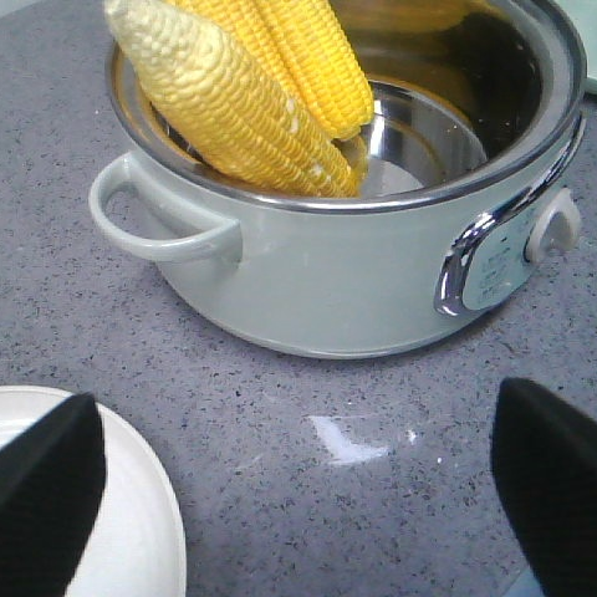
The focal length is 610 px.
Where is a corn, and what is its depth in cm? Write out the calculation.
Position in the image: (202, 80)
Edge pixels: (187, 140), (261, 66)
Apparent size = sqrt((261 - 187)^2 + (140 - 66)^2) = 105 px
True size ≈ 4.1 cm
Distance from the camera = focal length * true size / apparent size = 610 * 4.1 / 105 = 23.8 cm
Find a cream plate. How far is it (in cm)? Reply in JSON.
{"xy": [134, 554], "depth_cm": 28.1}
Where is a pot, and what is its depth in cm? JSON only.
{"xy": [381, 273], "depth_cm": 27.0}
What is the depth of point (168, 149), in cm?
27.2
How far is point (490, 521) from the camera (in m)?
0.296
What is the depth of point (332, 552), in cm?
28.8
